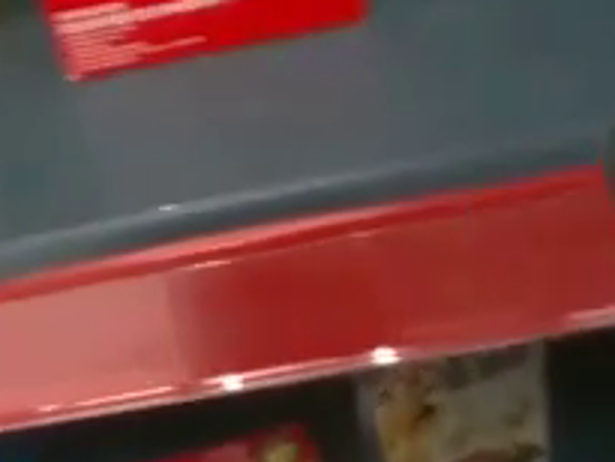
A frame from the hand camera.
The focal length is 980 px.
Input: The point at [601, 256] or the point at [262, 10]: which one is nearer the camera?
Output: the point at [601, 256]
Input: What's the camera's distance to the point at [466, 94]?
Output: 11.0 in
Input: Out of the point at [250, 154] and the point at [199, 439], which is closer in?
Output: the point at [250, 154]
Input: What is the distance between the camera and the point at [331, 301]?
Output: 10.1 in
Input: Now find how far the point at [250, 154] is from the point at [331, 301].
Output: 1.8 in
